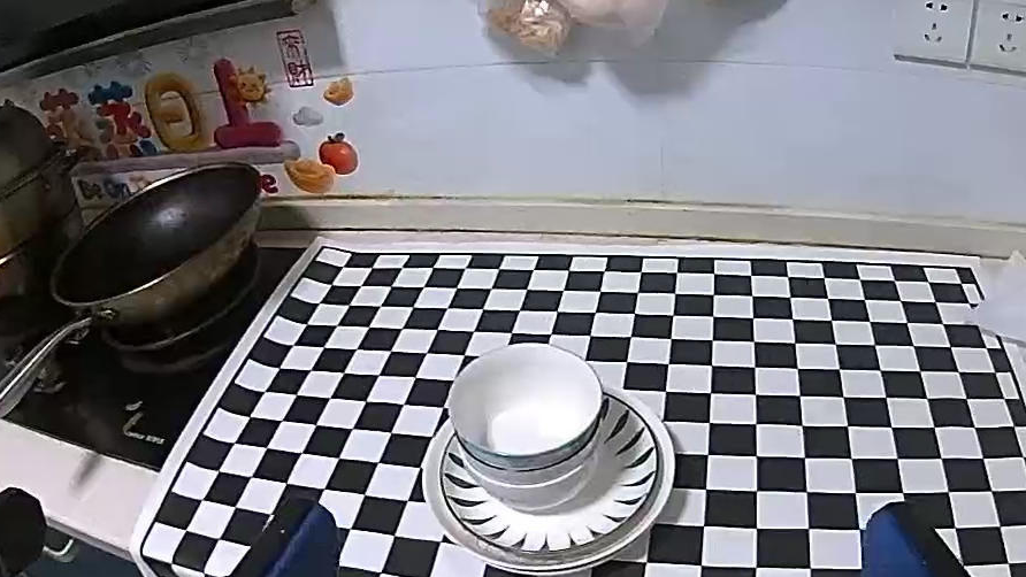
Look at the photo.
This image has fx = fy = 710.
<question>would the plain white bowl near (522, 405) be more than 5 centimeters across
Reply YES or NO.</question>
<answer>YES.</answer>
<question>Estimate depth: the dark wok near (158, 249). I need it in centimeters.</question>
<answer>Looks like 84.6 centimeters.</answer>
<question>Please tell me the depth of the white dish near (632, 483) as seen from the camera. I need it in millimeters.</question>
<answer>It's about 564 millimeters away.</answer>
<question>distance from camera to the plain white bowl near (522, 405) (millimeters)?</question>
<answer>Roughly 561 millimeters.</answer>
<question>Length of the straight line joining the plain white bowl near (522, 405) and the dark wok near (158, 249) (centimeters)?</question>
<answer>They're about 64.0 centimeters apart.</answer>
